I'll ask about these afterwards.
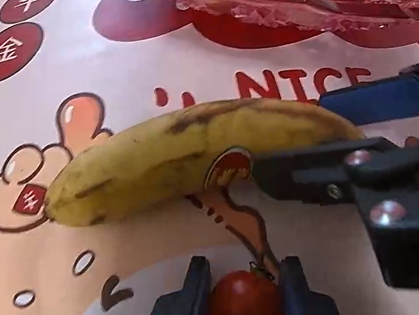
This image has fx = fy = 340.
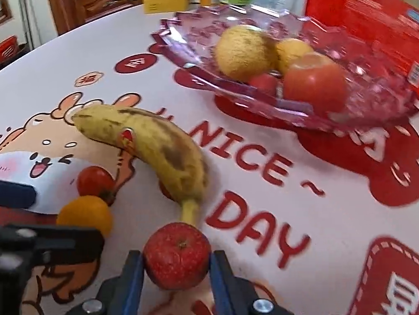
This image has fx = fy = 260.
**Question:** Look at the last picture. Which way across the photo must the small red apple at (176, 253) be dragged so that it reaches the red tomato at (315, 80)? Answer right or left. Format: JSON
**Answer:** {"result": "right"}

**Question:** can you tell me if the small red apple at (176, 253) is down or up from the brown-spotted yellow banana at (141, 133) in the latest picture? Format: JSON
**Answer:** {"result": "down"}

